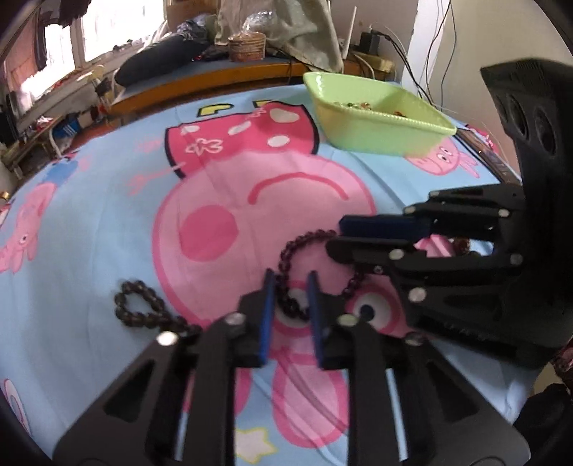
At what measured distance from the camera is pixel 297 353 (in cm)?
10.1

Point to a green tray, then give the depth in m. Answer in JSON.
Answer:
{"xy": [372, 121], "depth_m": 0.175}

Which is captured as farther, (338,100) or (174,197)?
(338,100)

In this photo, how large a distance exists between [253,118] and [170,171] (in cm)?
12.3

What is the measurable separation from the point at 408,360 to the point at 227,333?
63 mm

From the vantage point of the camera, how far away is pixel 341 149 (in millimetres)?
217

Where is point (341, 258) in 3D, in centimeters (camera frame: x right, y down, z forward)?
(3.2, 1.9, 13.1)

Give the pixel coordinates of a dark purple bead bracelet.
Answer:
(304, 243)

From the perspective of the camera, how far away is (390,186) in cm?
18.3

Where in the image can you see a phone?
(483, 150)

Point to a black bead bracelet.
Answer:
(143, 305)

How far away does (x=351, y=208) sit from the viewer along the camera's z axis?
16.4 cm

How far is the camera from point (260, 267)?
0.131 meters

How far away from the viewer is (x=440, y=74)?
1.361 ft

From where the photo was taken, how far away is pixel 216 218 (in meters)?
0.152

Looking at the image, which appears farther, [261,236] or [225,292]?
[261,236]

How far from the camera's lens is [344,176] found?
187mm

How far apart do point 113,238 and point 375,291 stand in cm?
19.5

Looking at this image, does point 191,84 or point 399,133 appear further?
point 191,84

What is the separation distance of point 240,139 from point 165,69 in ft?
1.245

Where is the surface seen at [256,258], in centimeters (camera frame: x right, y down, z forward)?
(-2.1, 2.0, 13.4)
